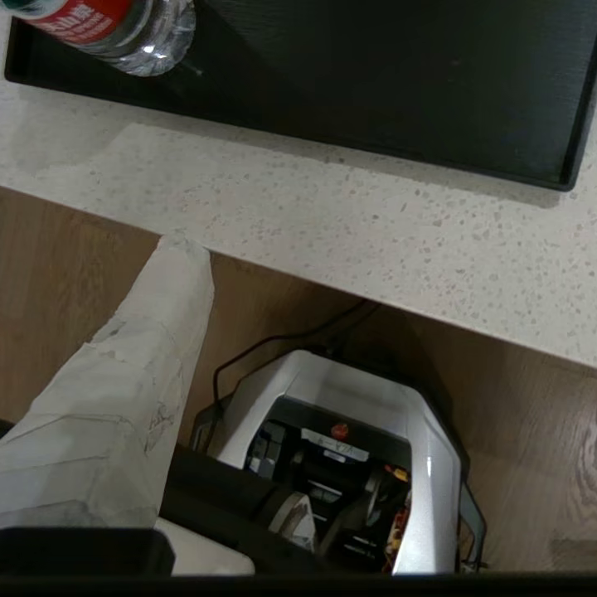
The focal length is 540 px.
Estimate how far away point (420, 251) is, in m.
0.302
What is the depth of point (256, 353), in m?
1.257
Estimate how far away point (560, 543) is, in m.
1.121
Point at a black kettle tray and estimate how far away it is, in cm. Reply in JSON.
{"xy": [451, 84], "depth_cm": 28.4}
